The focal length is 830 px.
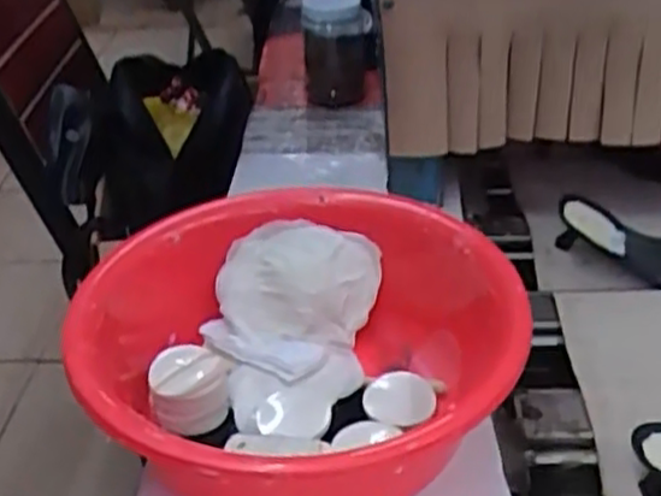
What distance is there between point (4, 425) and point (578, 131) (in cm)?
148.0

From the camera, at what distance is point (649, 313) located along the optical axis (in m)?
0.734

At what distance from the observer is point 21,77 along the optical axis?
1.318m

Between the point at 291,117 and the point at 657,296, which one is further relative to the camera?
the point at 291,117

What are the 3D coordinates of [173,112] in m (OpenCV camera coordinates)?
(-0.222, -0.193, 1.195)

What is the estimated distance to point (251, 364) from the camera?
0.607 metres

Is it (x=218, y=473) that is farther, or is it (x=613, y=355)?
(x=613, y=355)

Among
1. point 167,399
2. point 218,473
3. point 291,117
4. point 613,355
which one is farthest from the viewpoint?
point 291,117

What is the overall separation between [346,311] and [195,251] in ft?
0.403

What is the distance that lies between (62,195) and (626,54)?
795 mm

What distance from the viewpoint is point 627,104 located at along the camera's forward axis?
0.739 m

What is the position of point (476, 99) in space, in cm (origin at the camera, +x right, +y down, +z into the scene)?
(14.5, -14.8, 82.4)

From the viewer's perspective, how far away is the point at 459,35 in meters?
0.656

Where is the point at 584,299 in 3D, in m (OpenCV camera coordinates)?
(0.232, 0.047, 0.749)

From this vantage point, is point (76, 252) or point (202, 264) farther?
point (76, 252)

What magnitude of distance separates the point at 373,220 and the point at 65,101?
74.8 cm

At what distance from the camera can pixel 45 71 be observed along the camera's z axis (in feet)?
4.354

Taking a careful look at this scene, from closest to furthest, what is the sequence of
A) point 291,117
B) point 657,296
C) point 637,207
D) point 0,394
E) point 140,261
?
point 140,261 < point 657,296 < point 637,207 < point 291,117 < point 0,394

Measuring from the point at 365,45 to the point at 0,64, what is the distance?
58.2cm

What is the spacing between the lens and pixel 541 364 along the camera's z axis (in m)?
0.704

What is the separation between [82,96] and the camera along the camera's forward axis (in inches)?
49.11

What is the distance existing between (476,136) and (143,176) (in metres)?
0.485

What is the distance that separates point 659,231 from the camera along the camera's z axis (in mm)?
857
